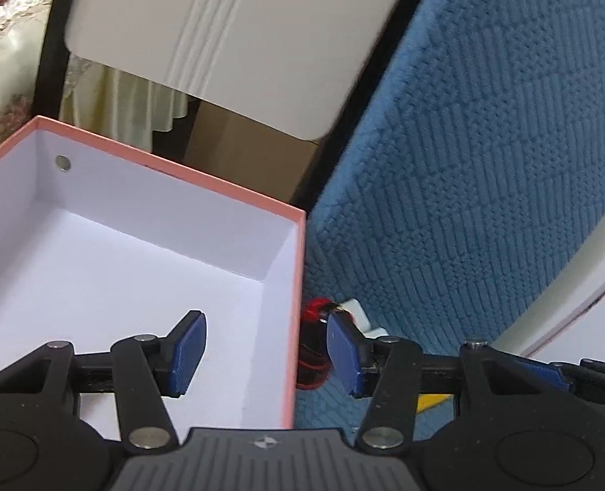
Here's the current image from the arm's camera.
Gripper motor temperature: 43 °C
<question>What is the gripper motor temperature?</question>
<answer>43 °C</answer>
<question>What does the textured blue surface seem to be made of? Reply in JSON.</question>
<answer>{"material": "fabric"}</answer>
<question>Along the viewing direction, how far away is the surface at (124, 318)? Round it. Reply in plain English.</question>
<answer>36 centimetres.</answer>
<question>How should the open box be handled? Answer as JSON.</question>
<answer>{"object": "open box", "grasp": "pinch one thin side wall at the rim", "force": "gentle", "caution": "keep it level and avoid bending the walls"}</answer>
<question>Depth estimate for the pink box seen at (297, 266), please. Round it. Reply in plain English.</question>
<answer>About 35 centimetres.</answer>
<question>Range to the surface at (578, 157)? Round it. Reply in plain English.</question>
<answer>37 centimetres or so.</answer>
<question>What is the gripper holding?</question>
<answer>Nothing visible</answer>
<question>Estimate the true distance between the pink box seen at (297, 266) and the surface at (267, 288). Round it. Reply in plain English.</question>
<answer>Around 11 centimetres, point to point.</answer>
